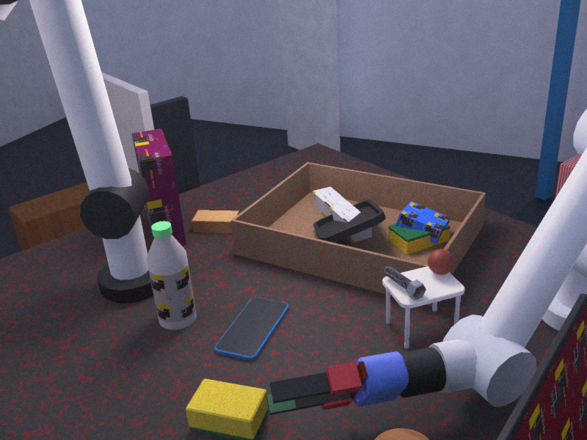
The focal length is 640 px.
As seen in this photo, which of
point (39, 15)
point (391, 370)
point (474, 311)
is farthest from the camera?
point (474, 311)

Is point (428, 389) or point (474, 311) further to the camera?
point (474, 311)

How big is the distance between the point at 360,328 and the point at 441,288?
0.15 m

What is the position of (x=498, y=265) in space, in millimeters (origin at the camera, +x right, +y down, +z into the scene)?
(371, 83, 1157)

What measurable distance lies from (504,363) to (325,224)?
0.59 meters

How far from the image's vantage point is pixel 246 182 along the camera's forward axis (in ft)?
5.05

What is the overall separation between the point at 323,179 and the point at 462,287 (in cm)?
54.0

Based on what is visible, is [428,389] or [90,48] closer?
[428,389]

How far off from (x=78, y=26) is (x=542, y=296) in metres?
0.75

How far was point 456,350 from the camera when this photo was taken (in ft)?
2.65

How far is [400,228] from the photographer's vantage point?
1224mm

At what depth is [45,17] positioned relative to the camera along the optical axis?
0.92m

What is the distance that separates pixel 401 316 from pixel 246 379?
0.917ft

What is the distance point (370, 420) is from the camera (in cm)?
85.0

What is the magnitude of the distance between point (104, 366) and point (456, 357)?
1.730 ft

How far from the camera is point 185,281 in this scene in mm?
1021

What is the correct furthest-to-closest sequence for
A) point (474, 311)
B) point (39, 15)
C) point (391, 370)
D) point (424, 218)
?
1. point (424, 218)
2. point (474, 311)
3. point (39, 15)
4. point (391, 370)

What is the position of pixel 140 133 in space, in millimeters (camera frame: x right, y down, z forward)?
(-315, -179, 1315)

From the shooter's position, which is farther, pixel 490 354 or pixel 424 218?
pixel 424 218

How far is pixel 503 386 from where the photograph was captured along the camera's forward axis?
2.622 ft

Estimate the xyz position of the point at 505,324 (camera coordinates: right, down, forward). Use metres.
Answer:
(0.271, 0.133, 0.815)

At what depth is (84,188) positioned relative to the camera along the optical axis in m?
2.81

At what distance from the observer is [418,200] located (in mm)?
1328
